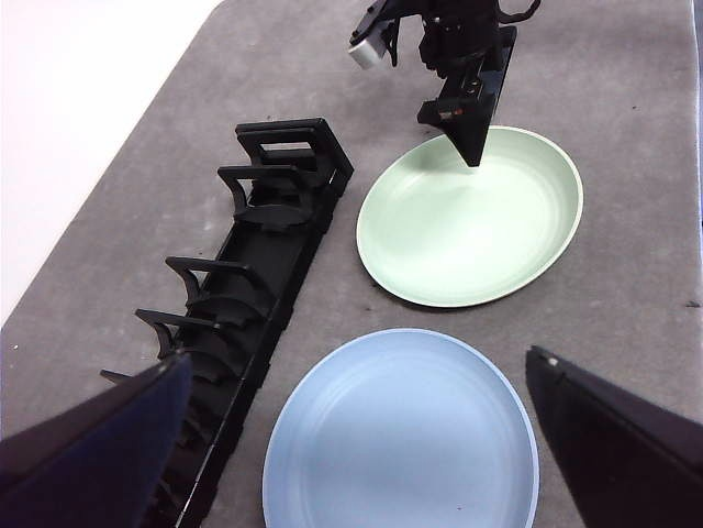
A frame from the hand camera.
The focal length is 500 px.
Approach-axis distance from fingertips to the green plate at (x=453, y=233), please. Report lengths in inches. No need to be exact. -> Approximately 13 inches.
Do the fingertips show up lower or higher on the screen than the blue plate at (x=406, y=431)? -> The fingertips are higher in the camera image.
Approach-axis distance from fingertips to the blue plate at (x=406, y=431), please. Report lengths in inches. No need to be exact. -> Approximately 8 inches.
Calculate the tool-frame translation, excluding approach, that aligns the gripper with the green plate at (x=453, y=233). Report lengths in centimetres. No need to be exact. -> The gripper should go 9 centimetres to the right and 6 centimetres down.
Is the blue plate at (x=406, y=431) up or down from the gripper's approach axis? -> In the gripper's frame, the vertical direction toward the blue plate at (x=406, y=431) is down.
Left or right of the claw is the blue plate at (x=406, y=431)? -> Pretty sure it's right.
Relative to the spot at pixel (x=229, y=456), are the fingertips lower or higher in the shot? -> The fingertips are higher in the shot.
